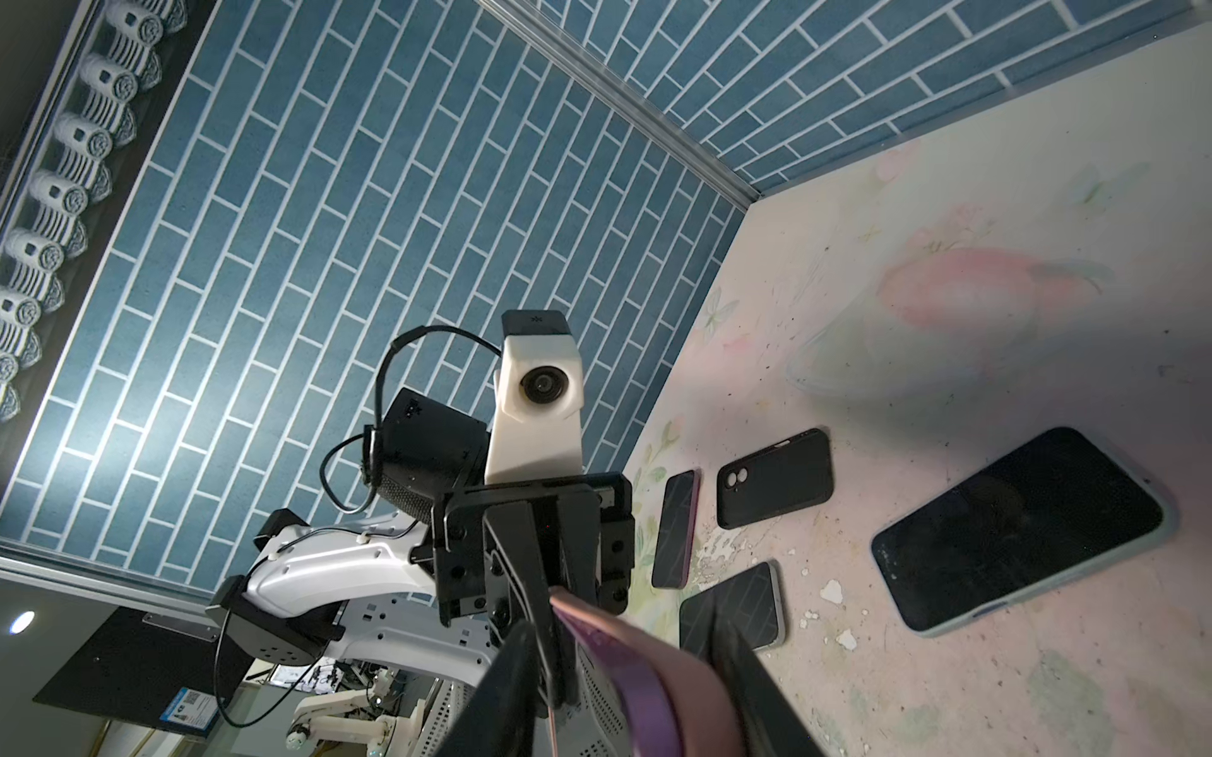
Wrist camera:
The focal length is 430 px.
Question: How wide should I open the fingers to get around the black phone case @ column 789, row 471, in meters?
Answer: roughly 0.074 meters

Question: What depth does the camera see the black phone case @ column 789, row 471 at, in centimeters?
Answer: Close to 44.9 centimeters.

